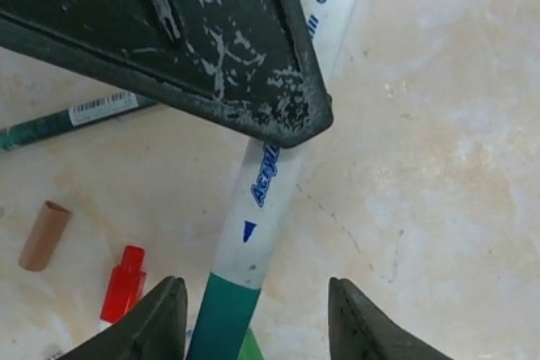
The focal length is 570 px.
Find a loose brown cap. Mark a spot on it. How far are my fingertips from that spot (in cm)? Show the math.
Where the fingertips would meet: at (257, 296), depth: about 14.9 cm
Loose brown cap: at (45, 236), depth: about 24.5 cm
Ahead = object depth - fingertip depth = 24.5 - 14.9 = 9.6 cm
Right of the fingertips: about -9.2 cm
Down from the fingertips: about -1.3 cm
Distance = sqrt(ahead^2 + right^2 + down^2) = sqrt(9.6^2 + (-9.2)^2 + (-1.3)^2) = 13.4 cm
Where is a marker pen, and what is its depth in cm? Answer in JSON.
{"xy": [270, 190], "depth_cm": 12.3}
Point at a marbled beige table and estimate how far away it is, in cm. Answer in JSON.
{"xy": [505, 170], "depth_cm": 23.3}
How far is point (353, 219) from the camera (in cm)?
24.1
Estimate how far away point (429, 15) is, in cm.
22.9
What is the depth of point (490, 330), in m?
0.24
